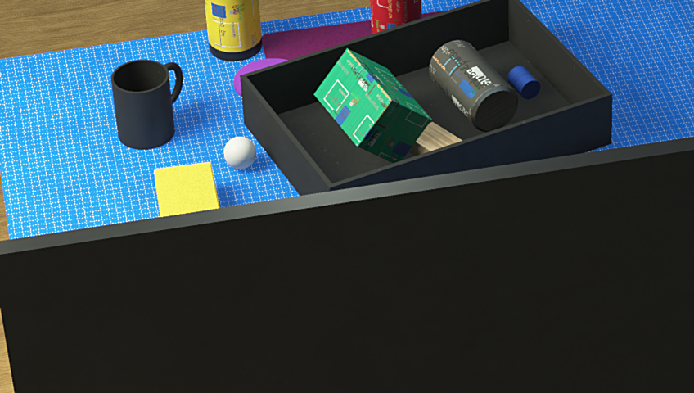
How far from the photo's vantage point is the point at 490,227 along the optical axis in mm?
2555

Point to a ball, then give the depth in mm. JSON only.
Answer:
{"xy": [240, 152], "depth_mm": 3265}

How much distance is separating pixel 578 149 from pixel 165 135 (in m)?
0.512

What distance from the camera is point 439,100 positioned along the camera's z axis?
3.380 m

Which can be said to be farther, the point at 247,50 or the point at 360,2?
the point at 360,2

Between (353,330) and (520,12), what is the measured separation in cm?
91.7

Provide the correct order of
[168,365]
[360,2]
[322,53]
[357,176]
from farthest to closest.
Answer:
[360,2]
[322,53]
[357,176]
[168,365]

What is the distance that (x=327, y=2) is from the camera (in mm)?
4763

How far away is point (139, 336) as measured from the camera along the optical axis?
2.557m

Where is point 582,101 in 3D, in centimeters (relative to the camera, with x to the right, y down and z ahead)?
(28.4, -11.4, 324.0)

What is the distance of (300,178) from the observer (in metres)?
3.219

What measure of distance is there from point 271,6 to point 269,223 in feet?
7.499

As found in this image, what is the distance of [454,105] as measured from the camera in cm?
337.0

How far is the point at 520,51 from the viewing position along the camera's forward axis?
3.451m

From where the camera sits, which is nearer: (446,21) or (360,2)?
(446,21)

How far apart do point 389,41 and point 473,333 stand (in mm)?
827

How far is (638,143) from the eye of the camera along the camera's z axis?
129.68 inches

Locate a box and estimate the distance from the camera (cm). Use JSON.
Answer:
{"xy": [372, 106], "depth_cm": 323.2}

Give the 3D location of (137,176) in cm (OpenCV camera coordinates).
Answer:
(-25.8, -2.5, 329.0)
